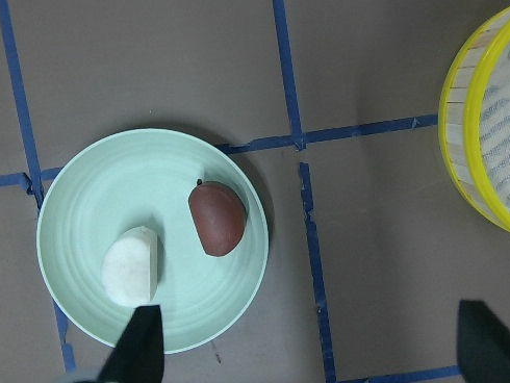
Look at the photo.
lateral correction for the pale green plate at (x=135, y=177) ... left
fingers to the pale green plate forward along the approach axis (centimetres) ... 27.9
